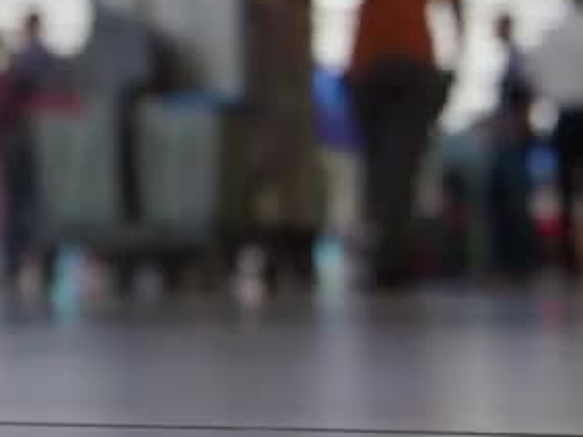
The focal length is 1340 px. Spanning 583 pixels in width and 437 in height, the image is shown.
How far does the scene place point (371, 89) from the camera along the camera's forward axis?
5338mm

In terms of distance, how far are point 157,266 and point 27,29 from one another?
1.92 metres

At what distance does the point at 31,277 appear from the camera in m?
8.10

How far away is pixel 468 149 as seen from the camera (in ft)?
31.9

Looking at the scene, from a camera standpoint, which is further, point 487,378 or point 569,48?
point 569,48

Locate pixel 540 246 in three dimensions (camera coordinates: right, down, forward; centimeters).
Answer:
(190, 21, 1024)

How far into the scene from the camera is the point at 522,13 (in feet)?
87.5

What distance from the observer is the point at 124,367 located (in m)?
2.00

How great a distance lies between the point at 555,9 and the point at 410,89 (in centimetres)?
2168

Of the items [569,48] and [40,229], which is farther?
[569,48]

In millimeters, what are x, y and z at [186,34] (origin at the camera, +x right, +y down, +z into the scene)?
(-460, -808, 5878)

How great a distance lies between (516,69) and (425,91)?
2613mm

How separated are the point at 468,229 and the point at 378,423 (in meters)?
8.35

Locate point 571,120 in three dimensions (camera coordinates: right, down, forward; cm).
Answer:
(155, -54, 745)

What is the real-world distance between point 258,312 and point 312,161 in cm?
295

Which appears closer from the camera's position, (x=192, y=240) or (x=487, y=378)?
(x=487, y=378)

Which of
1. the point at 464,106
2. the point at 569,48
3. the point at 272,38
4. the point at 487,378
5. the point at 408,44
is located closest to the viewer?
the point at 487,378

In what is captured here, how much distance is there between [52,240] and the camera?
5.90 meters

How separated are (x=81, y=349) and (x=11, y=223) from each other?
5.16 metres

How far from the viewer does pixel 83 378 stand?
1829 mm

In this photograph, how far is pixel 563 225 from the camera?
776 cm

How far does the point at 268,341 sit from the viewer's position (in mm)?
2635

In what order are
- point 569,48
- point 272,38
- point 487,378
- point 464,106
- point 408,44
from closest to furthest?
point 487,378, point 408,44, point 272,38, point 569,48, point 464,106
